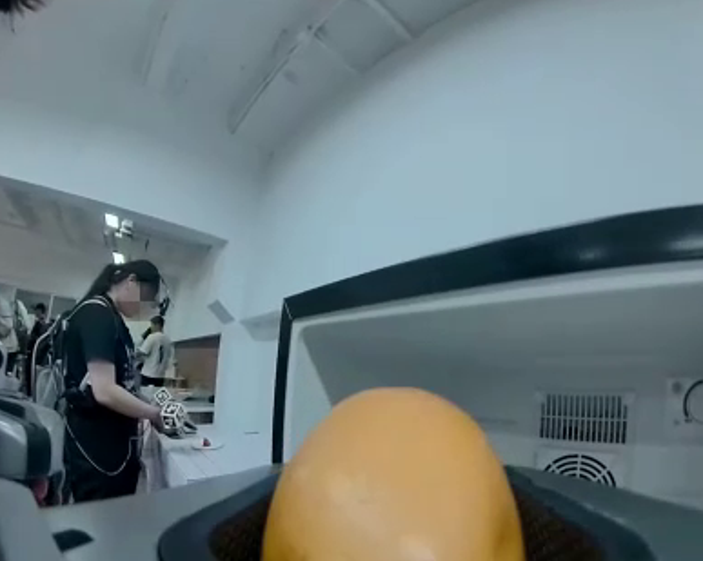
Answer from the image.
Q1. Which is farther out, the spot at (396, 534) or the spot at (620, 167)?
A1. spot at (620, 167)

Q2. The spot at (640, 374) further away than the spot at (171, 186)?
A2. Nope.

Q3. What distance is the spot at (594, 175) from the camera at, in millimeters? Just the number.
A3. 547

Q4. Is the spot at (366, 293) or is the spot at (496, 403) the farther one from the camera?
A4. spot at (496, 403)

